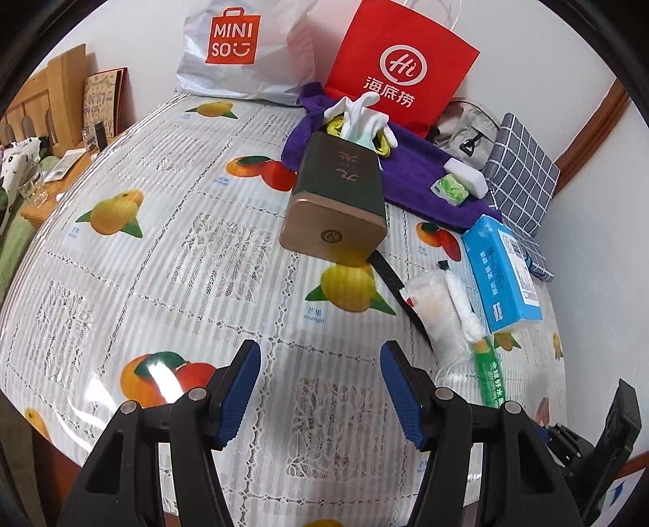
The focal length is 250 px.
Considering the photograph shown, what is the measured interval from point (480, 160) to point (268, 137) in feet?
1.428

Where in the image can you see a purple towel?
[406,178]

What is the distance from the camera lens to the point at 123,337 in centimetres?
13.8

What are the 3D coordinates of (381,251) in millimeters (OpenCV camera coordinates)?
(66, -32, 262)

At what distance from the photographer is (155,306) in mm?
159

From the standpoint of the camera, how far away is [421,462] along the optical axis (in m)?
0.163

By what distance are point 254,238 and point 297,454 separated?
18.1 centimetres

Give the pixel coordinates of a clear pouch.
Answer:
(434, 308)

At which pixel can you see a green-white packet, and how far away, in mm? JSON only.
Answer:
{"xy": [448, 189], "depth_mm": 349}

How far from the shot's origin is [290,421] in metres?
0.155

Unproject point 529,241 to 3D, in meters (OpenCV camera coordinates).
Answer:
(0.498, -0.095, 0.433)

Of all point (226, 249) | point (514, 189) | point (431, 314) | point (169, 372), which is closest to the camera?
point (169, 372)

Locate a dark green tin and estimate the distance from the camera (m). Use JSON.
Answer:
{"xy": [337, 195], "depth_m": 0.185}

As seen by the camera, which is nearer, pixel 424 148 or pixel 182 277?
pixel 182 277

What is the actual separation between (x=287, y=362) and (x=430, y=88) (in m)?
0.495

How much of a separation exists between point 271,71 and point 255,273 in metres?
0.334

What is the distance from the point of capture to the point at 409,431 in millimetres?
71

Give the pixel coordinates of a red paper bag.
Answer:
[400,65]

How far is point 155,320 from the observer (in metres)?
0.154

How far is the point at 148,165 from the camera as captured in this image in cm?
21.5

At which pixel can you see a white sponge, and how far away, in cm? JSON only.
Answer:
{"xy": [467, 176], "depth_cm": 34.5}

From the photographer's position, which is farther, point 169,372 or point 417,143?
point 417,143

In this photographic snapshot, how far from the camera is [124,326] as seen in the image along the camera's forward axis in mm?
142
